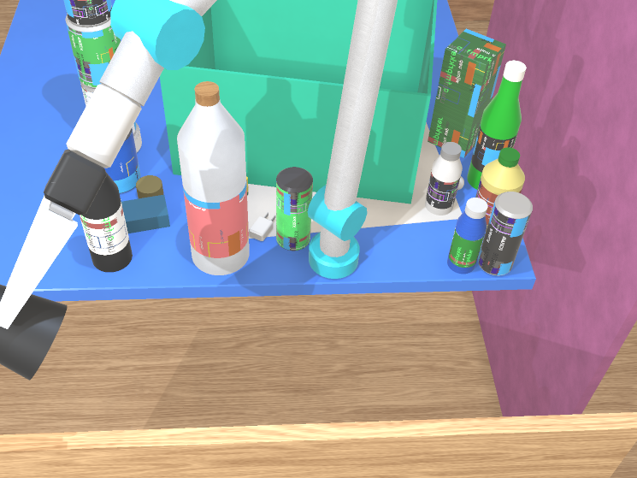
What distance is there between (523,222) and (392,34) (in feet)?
1.56

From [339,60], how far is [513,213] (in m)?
0.52

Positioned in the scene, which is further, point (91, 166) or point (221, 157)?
point (221, 157)

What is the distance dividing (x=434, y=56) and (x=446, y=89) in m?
0.30

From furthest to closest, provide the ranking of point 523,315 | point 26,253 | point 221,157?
point 523,315 > point 221,157 > point 26,253

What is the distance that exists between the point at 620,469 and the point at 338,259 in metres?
1.11

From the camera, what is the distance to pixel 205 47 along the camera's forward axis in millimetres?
1394

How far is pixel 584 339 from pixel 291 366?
31.89 inches

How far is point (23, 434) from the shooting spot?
0.83m

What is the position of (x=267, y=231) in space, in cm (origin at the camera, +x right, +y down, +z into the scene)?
(-8.0, -1.2, 120.6)

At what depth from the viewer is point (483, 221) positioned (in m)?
1.11

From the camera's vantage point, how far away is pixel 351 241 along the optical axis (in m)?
1.17

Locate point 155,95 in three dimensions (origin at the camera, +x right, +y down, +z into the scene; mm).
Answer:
(-303, -267, 1441)

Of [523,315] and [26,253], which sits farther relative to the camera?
[523,315]

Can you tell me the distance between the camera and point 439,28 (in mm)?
1624

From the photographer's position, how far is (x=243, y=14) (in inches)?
54.97

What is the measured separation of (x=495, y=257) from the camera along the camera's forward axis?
3.773 feet

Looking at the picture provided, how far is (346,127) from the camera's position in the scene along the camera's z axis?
0.99 metres

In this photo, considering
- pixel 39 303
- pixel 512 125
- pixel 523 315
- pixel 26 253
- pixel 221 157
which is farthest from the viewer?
pixel 523 315

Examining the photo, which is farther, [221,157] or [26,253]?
[221,157]

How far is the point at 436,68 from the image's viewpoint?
5.018 feet

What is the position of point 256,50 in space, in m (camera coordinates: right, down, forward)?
(-0.117, -0.351, 1.451)

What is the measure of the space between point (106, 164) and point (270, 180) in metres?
0.60
